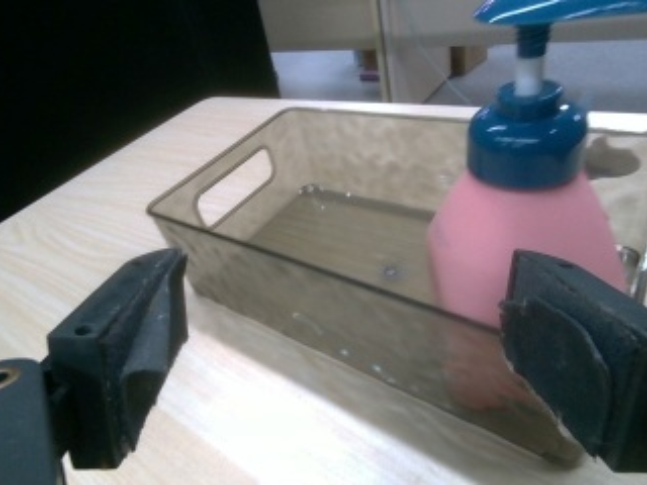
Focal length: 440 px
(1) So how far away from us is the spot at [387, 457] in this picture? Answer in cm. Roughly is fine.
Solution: Roughly 21 cm from the viewpoint.
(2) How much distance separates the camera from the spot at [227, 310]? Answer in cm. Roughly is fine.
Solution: Depth: 30 cm.
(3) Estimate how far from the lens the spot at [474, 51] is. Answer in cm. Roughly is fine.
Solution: The spot at [474, 51] sits about 209 cm away.
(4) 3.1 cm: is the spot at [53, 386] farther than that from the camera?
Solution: yes
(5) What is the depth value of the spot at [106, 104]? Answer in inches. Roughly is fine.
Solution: I'd estimate 43 in.
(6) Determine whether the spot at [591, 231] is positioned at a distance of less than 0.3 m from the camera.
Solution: yes
